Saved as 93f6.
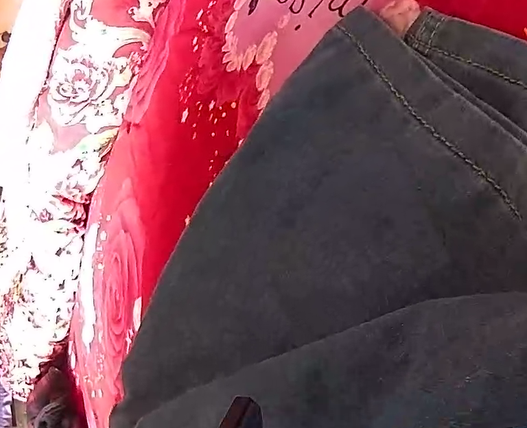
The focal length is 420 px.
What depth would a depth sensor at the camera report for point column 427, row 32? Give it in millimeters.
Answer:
149 millimeters
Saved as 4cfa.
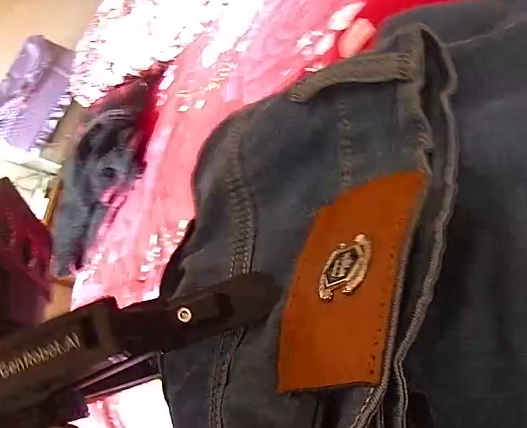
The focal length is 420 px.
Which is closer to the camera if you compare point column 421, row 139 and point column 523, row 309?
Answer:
point column 523, row 309
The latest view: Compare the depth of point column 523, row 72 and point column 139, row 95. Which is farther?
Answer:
point column 139, row 95
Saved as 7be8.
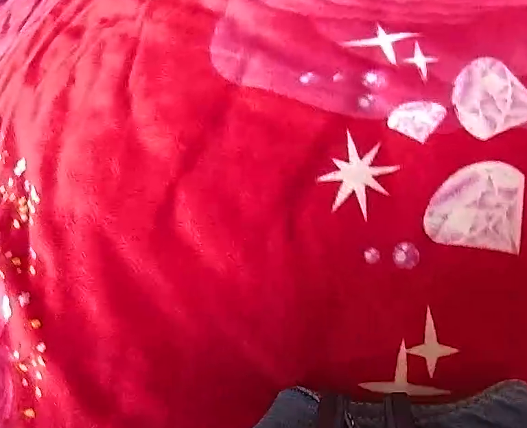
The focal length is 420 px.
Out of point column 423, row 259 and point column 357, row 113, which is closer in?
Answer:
point column 423, row 259
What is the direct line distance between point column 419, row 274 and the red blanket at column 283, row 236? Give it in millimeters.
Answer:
49 millimeters
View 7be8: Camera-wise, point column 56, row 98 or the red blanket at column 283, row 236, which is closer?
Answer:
the red blanket at column 283, row 236
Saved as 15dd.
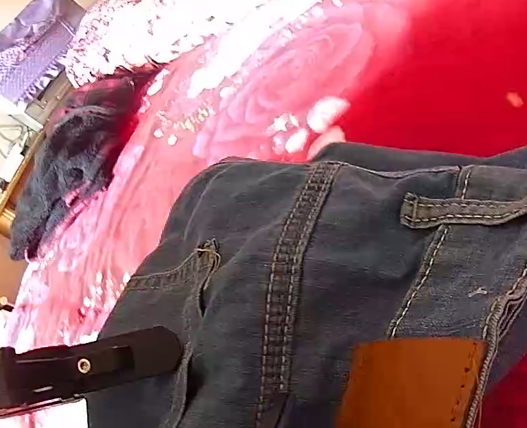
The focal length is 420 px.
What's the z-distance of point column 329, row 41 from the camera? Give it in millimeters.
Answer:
406 millimeters
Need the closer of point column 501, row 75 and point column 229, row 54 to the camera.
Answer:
point column 501, row 75
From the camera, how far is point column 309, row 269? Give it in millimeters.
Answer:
138 millimeters
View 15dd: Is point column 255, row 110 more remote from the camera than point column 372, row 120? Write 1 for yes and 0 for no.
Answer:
1
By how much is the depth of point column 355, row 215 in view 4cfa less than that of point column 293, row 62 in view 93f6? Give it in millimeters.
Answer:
96 millimeters
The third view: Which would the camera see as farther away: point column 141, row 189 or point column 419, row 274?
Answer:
point column 141, row 189
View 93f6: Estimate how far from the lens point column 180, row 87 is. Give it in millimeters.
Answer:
406 millimeters
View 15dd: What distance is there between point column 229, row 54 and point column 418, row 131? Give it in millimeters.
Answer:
425 millimeters
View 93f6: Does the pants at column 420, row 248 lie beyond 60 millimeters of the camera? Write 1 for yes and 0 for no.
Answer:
1
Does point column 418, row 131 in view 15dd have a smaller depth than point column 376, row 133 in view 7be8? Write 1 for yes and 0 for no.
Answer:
0
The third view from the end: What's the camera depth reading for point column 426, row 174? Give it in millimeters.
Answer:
130 millimeters
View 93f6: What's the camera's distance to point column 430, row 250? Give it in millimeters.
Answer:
126 millimeters
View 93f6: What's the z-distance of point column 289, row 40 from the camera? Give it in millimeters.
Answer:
246 millimeters
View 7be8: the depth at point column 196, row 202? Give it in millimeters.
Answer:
168 millimeters
